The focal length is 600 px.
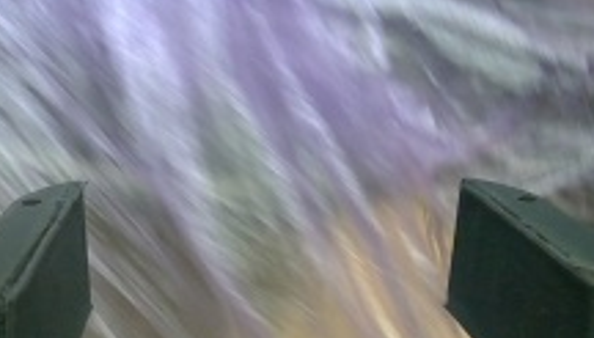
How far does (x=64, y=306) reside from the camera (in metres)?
0.082

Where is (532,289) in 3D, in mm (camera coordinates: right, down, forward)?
(31, 16, 85)

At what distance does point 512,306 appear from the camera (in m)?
0.089

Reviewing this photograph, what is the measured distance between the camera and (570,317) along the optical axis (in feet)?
0.252

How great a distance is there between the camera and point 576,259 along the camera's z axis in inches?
3.08

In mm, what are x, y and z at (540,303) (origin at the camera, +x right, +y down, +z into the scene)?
(31, 18, 83)

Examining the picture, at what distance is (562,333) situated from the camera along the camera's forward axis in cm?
7.8

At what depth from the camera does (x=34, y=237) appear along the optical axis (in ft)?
0.245

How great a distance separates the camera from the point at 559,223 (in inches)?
3.49

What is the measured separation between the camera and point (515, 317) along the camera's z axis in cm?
8.8

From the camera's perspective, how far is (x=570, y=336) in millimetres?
77
